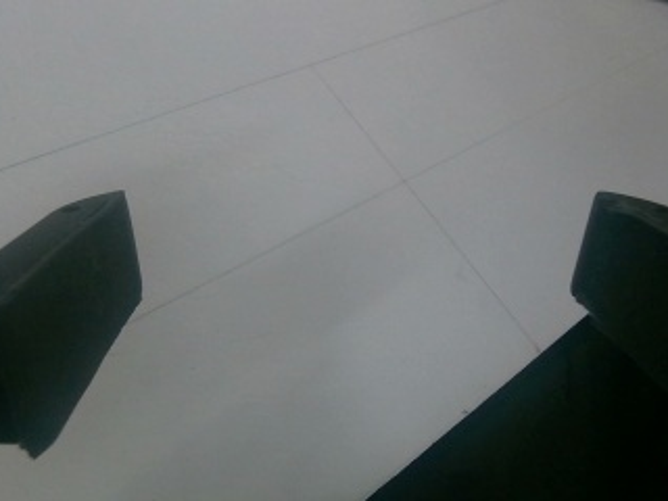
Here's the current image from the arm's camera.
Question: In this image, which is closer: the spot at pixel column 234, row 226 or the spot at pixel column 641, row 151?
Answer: the spot at pixel column 234, row 226

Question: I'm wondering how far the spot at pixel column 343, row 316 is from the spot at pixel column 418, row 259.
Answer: 49 millimetres

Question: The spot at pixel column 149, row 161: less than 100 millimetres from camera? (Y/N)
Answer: N

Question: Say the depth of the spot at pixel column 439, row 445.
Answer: 184 millimetres

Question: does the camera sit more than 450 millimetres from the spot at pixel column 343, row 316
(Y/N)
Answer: N

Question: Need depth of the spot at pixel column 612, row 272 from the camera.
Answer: 83 millimetres

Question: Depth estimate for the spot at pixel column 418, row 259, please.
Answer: 222 millimetres

